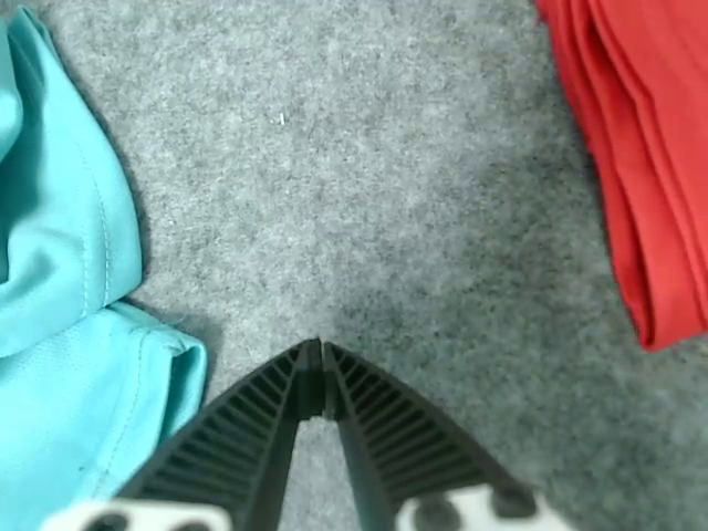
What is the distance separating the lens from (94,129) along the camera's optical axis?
0.536 ft

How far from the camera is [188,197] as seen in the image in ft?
0.528

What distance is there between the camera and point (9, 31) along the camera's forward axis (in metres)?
0.168

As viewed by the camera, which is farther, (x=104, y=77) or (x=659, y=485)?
(x=104, y=77)

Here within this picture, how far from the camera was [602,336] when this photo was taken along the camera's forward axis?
0.136m

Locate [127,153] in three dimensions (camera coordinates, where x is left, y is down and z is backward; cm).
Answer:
(7.5, -3.8, -16.7)

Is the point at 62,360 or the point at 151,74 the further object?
the point at 151,74

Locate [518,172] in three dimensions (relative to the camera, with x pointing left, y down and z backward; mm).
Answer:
(-48, -28, -146)

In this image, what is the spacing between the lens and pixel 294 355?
12.0 cm

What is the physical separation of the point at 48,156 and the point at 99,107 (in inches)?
0.93

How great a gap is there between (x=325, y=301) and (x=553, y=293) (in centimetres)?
6.5

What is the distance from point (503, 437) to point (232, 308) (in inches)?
3.40

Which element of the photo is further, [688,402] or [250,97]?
[250,97]

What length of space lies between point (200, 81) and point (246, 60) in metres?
0.017

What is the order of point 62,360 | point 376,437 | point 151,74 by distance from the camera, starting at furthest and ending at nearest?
1. point 151,74
2. point 62,360
3. point 376,437

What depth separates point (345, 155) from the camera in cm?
15.5

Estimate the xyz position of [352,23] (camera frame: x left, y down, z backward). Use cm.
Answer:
(0.0, -7.8, -16.2)

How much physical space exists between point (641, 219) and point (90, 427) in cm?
16.2

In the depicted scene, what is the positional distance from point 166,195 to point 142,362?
0.054m

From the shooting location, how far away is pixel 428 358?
0.142 m

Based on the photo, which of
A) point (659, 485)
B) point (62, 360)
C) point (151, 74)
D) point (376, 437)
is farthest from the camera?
point (151, 74)

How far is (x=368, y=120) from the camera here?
0.156m

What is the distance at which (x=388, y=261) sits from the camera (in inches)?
5.82
